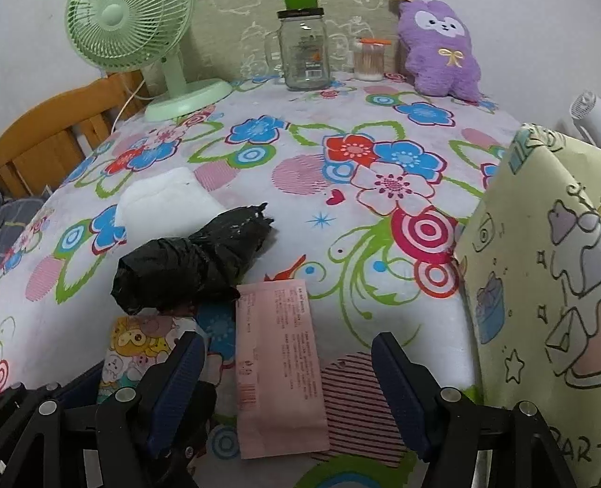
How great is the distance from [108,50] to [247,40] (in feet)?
0.941

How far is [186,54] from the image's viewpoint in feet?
1.618

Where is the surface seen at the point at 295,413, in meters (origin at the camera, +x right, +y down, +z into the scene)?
(-0.002, 0.073, 0.109)

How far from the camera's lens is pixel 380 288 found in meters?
0.161

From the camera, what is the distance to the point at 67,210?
0.271 metres

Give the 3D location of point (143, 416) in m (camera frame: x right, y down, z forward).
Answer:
(-0.045, 0.049, 0.064)

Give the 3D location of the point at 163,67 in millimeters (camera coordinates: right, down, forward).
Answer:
(-239, -323, 406)

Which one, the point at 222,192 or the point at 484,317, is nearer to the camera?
the point at 484,317

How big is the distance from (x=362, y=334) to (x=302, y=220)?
94 mm

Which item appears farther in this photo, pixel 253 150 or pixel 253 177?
pixel 253 150

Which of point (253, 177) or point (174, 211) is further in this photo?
point (253, 177)

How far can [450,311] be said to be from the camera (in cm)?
14.5

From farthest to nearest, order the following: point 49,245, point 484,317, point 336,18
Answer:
point 336,18 → point 49,245 → point 484,317

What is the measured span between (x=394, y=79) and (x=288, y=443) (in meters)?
0.561

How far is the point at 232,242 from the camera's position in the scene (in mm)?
164

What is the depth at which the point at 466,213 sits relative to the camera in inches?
7.74

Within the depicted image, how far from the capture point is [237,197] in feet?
0.762

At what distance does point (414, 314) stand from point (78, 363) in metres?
0.214

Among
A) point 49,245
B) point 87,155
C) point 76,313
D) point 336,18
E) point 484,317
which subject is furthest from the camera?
point 87,155

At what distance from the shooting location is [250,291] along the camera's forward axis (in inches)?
6.22

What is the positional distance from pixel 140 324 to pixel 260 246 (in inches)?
3.60

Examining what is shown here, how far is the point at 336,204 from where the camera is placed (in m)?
0.215

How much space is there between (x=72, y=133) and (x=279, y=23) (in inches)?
25.40
